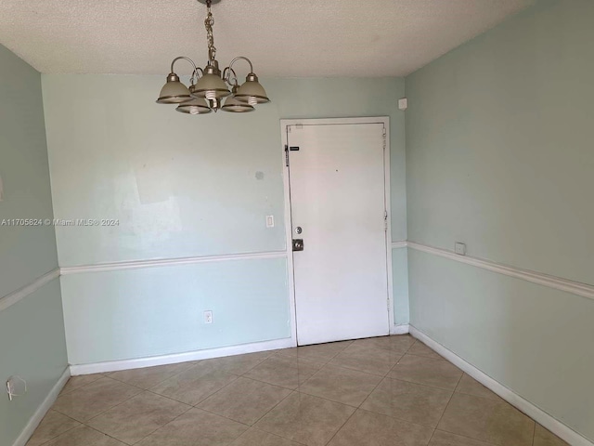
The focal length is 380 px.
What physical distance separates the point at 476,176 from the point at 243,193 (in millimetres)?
1859

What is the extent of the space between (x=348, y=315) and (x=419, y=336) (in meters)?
0.69

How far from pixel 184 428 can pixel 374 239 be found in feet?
7.27

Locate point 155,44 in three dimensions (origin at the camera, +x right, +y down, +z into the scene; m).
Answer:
(-0.91, -1.15, 2.48)

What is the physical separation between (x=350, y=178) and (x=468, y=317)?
5.00 feet

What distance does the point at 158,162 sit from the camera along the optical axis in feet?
10.5

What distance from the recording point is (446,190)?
306 cm

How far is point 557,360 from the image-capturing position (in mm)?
2125

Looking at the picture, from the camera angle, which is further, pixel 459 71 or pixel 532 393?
pixel 459 71

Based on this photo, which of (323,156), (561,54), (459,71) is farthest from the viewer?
(323,156)

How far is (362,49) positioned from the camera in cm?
276

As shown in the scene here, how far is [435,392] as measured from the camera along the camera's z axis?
2684mm

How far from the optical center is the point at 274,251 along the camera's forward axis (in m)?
3.47

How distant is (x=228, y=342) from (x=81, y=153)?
2.01 meters

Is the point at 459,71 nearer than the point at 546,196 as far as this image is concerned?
No

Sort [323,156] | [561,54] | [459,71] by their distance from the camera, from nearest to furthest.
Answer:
[561,54] → [459,71] → [323,156]

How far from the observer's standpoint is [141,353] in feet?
10.8

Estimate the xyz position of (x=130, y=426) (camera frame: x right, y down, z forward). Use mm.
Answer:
(-1066, 1298, 2459)

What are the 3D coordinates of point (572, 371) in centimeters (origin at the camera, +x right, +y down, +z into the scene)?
(146, 79, 204)

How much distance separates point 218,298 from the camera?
340 centimetres

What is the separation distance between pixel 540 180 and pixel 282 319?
2.32m

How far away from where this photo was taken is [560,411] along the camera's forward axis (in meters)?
2.13

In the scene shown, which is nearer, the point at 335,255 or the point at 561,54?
the point at 561,54
